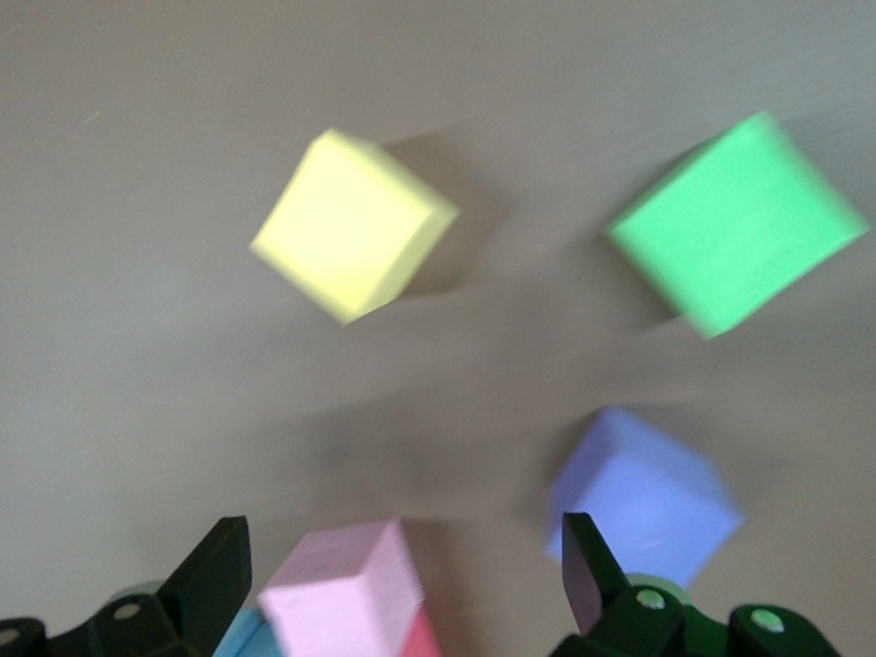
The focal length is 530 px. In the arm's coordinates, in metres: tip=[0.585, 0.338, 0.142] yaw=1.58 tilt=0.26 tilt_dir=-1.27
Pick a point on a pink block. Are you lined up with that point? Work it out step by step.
Pink block: at (345, 596)
Where the gripper would land: (482, 388)
Gap right in the picture ≈ -0.064 m
Gap up in the picture ≈ -0.103 m
Picture right, in the arm's axes = (cos(yaw), sin(yaw)) = (cos(1.58), sin(1.58)) = (-0.009, 1.000)
Picture up, in the arm's axes = (-sin(yaw), cos(yaw)) = (-1.000, -0.009)
Move = gap right × picture right + gap up × picture up = -0.064 × (-0.009, 1.000) + (-0.103) × (-1.000, -0.009) = (0.104, -0.063) m
Goal = tip + move = (0.585, 0.338) + (0.104, -0.063) = (0.689, 0.275) m
Length of the move = √(0.104² + (-0.063)²) = 0.122 m
Lined up (within 0.02 m)? 0.122 ≥ 0.02, so no
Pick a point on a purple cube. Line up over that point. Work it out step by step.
Purple cube: at (659, 500)
Where the gripper would land: (482, 388)
Gap right in the picture ≈ 0.088 m
Gap up in the picture ≈ -0.029 m
Picture right, in the arm's axes = (cos(yaw), sin(yaw)) = (cos(1.58), sin(1.58)) = (-0.009, 1.000)
Picture up, in the arm's axes = (-sin(yaw), cos(yaw)) = (-1.000, -0.009)
Move = gap right × picture right + gap up × picture up = 0.088 × (-0.009, 1.000) + (-0.029) × (-1.000, -0.009) = (0.028, 0.088) m
Goal = tip + move = (0.585, 0.338) + (0.028, 0.088) = (0.613, 0.426) m
Length of the move = √(0.028² + 0.088²) = 0.092 m
Lined up already (within 0.02 m)? 0.092 ≥ 0.02, so no
